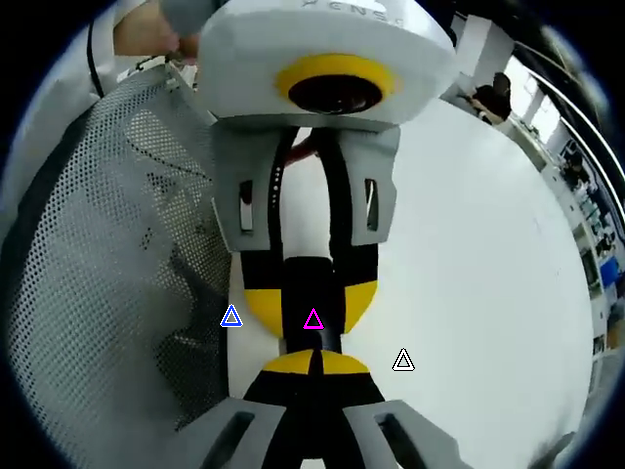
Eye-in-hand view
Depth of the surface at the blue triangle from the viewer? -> ~145 mm
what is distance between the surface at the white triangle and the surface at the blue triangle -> ~141 mm
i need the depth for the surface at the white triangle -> ~140 mm
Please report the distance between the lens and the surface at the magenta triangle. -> ~133 mm
